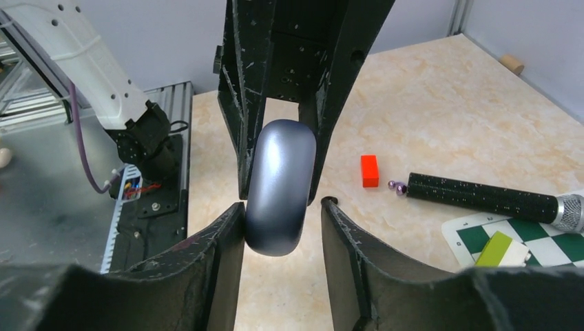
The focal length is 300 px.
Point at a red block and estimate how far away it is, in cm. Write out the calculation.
Position in the image: (370, 172)
Edges: (369, 155), (371, 187)
Size in the image = sqrt((371 - 369)**2 + (187 - 155)**2) = 32 px
True size ~ 5.3 cm
Distance = focal length * true size / size in the image = 300 * 5.3 / 32 = 49.7 cm
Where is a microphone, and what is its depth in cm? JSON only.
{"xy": [556, 210], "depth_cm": 38.0}
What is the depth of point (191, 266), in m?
0.07
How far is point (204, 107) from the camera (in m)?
0.70
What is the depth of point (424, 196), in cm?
44.2
